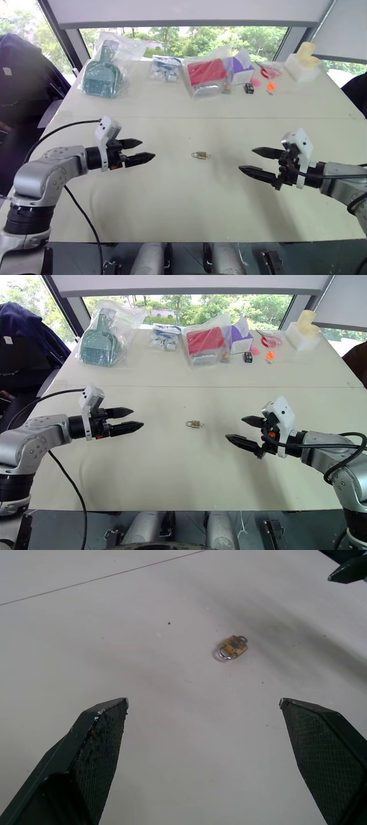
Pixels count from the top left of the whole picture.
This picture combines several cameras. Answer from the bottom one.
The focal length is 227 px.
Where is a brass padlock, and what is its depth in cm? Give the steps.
Pixel: (233, 648)
Endpoints: (225, 639), (238, 656)
Span in pixels = √((238 − 225)² + (656 − 639)²) = 21 px
True span ≈ 2.4 cm
Distance = focal length × true span ÷ span in pixels = 227 × 2.4 ÷ 21 = 25.9 cm
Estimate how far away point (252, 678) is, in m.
0.230
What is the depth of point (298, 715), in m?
0.088
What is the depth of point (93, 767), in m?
0.066
